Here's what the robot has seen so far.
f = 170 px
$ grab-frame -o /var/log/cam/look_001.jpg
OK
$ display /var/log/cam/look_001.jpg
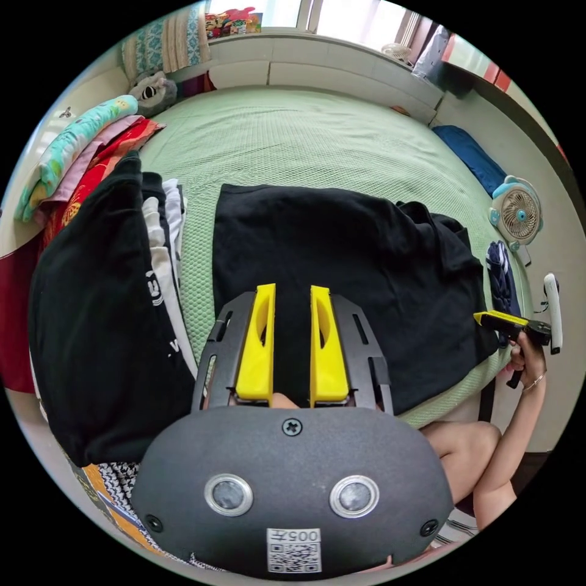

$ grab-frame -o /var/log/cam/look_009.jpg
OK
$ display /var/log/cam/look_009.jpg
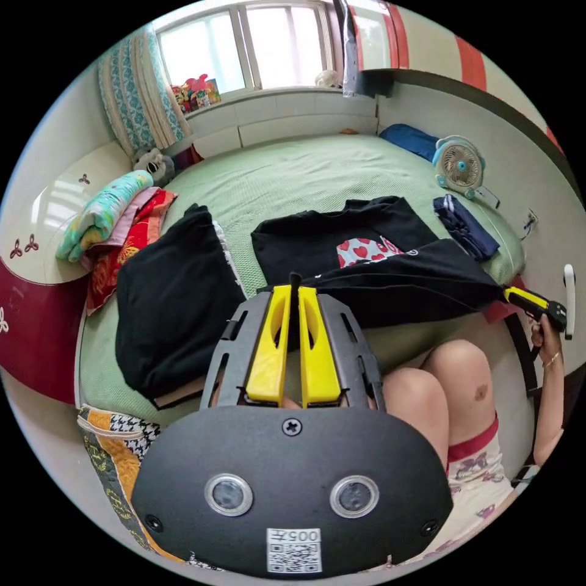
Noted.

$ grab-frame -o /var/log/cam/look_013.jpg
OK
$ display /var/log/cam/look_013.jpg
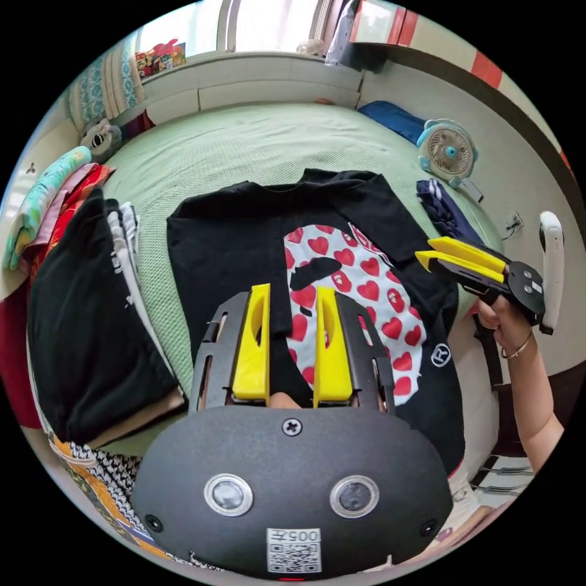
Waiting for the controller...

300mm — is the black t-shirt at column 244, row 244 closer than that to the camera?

no

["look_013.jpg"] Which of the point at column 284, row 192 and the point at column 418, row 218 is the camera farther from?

point at column 418, row 218

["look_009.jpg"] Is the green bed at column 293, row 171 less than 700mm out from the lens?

no

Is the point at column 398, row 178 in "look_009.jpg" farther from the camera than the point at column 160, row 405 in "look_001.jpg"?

yes

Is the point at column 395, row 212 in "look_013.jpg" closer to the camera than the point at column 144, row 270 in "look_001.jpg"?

no

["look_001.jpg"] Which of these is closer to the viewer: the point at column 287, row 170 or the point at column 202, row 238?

point at column 202, row 238

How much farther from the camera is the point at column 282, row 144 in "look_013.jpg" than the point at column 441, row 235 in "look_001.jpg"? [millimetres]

272

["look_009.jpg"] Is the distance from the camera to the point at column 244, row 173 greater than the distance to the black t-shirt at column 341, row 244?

yes

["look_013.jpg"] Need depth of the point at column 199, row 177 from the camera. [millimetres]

417

